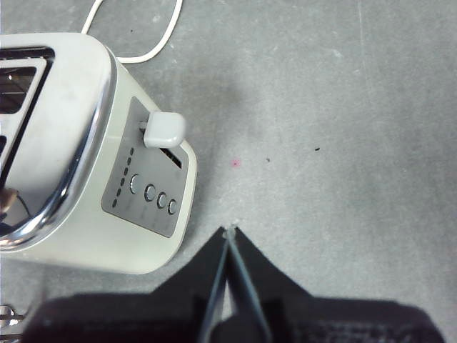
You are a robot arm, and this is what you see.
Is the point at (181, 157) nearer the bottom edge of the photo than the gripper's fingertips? no
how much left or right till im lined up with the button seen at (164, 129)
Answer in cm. left by 5.0 cm
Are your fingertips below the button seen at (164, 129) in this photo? yes
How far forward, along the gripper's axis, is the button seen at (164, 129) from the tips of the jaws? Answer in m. 0.114 m
